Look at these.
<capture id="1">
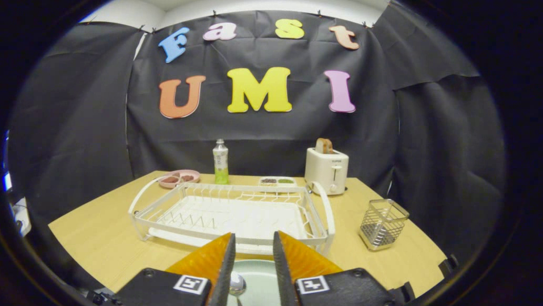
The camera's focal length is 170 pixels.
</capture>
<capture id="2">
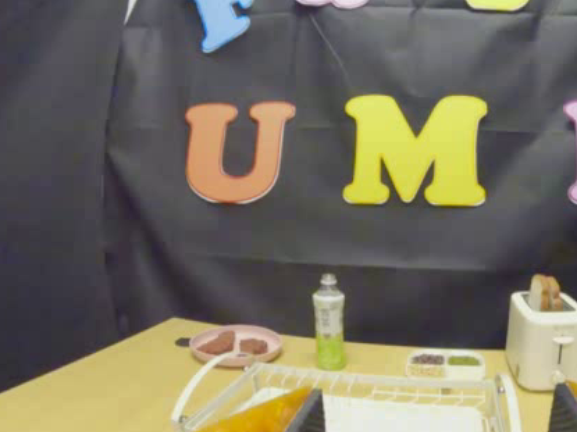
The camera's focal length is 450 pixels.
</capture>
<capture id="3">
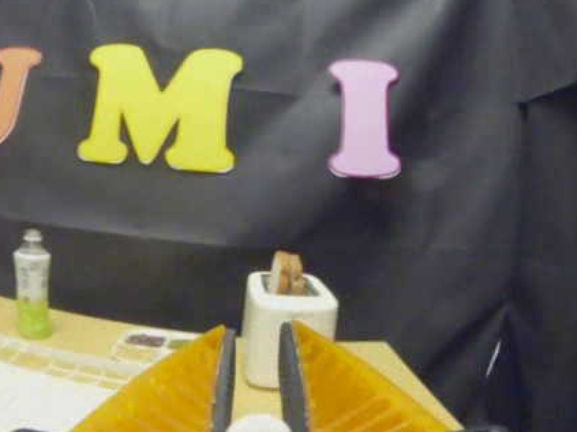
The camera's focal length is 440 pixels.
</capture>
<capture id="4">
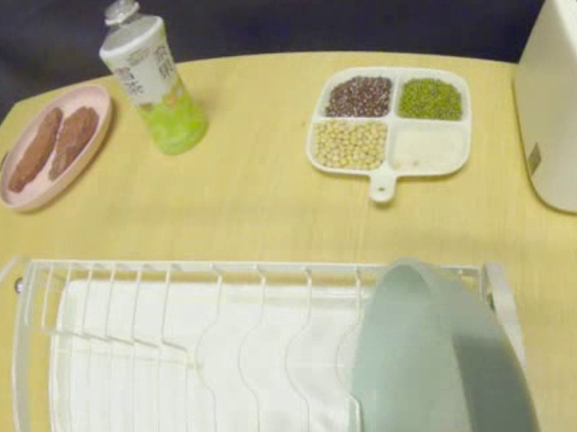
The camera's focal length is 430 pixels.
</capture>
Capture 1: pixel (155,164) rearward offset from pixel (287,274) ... 83.9 cm
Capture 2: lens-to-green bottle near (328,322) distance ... 86.9 cm
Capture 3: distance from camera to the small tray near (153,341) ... 75.2 cm
